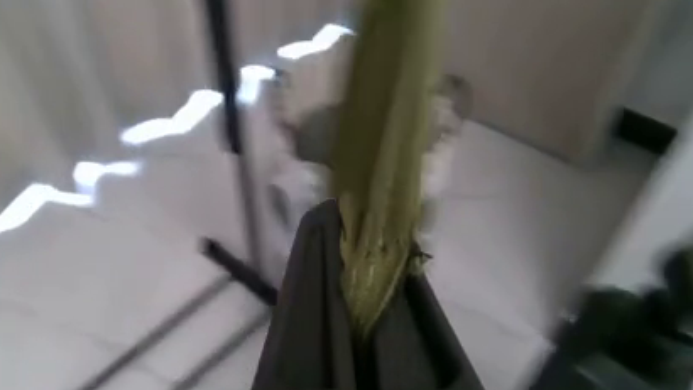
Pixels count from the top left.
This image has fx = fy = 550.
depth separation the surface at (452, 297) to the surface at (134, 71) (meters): 0.2
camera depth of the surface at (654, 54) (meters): 1.5
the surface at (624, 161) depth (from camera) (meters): 1.6
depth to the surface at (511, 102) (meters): 1.6
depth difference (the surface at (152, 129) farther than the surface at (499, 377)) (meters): 0.5
